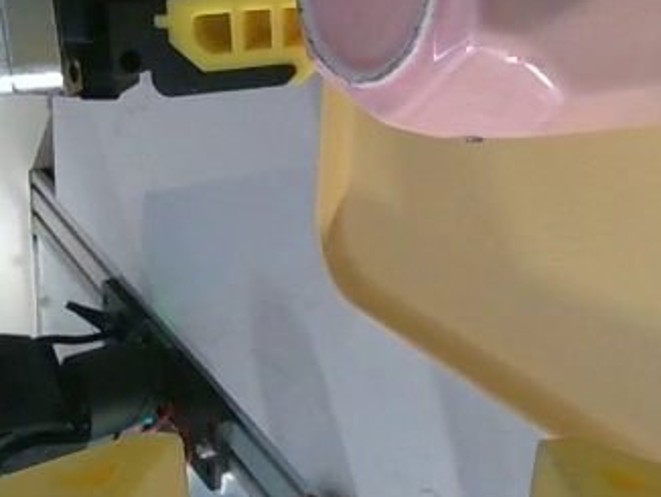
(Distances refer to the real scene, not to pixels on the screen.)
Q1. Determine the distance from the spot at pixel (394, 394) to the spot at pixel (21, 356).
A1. roughly 28.5 cm

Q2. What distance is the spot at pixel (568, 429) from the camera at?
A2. It's 28.0 cm away.

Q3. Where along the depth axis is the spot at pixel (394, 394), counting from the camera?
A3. Looks like 37.1 cm.

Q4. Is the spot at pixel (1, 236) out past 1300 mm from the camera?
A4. No.

